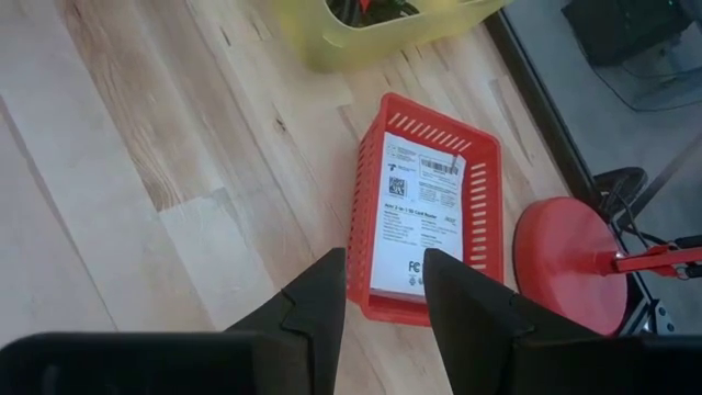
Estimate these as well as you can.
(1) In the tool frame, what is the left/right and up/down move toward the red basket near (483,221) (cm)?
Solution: Right by 9.2 cm and down by 5.8 cm.
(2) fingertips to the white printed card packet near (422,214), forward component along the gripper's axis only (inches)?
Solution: Approx. 5.8 in.
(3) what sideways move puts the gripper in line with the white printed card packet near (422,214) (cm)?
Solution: Right by 4.1 cm.
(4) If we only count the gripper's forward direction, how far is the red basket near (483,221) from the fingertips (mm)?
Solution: Approx. 160 mm.
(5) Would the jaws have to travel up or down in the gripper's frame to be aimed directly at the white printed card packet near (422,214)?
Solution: Down.
